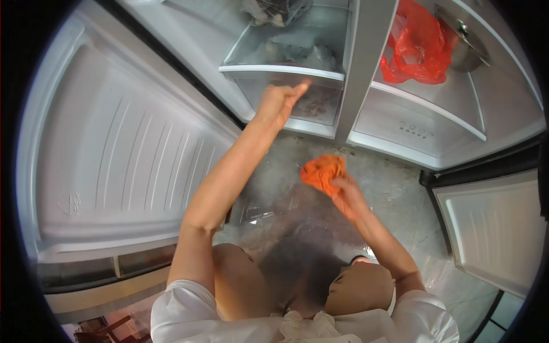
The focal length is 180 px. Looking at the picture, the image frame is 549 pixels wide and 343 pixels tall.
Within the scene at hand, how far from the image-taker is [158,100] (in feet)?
0.803

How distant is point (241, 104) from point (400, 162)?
0.620 meters

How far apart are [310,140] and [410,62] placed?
482 mm

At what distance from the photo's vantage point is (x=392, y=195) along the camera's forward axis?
0.566 meters

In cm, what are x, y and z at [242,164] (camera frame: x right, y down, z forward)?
(-7.5, -2.1, 29.6)

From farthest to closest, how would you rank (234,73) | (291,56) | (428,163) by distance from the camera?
(428,163), (234,73), (291,56)

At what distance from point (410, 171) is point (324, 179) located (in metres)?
0.445

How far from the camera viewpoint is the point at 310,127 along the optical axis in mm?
559

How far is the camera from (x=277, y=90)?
11.72 inches

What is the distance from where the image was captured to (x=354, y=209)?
1.222ft

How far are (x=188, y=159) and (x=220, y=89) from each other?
216 mm

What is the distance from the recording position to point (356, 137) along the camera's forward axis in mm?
525

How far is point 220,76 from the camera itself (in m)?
0.382

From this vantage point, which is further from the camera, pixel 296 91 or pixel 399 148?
pixel 399 148

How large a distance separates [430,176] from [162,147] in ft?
2.800

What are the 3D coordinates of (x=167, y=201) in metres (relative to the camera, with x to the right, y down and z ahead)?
(-0.270, 0.058, 0.333)

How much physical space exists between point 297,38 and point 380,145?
41.7 cm

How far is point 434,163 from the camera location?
1.551 feet

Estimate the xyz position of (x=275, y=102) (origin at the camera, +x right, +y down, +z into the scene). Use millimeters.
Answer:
(-18, -133, 297)

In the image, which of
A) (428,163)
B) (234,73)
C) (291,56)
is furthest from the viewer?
(428,163)

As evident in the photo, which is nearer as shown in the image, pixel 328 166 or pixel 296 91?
pixel 296 91

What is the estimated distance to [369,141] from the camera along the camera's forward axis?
1.711 ft

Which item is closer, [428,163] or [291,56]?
[291,56]
